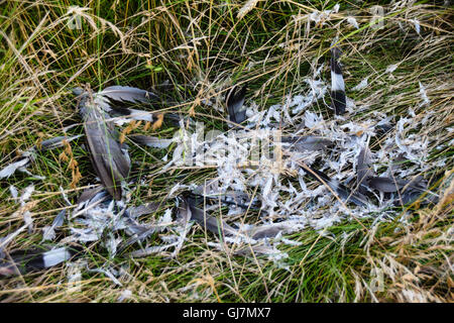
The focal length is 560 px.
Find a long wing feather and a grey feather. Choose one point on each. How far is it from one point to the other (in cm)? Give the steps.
Long wing feather: at (105, 148), depth ≈ 89.6 cm
Grey feather: at (337, 83), depth ≈ 95.9 cm
Gap across the image ≈ 40.3 cm
Depth gap = 95.9 − 89.6 = 6.3 cm
Distance = √(gap across the image² + depth gap²) = √(40.3² + 6.3²) = 40.8 cm
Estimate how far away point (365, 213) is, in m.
0.865
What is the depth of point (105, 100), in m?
0.931
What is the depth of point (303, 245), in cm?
83.5
